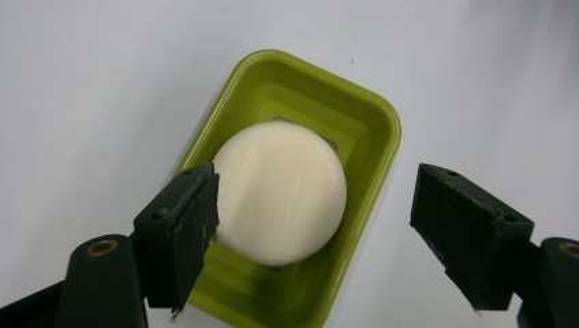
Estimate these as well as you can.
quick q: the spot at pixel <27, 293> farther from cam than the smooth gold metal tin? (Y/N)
Not in view
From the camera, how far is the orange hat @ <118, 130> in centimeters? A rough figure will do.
Not in view
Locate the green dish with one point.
<372, 130>
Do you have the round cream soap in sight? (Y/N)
Y
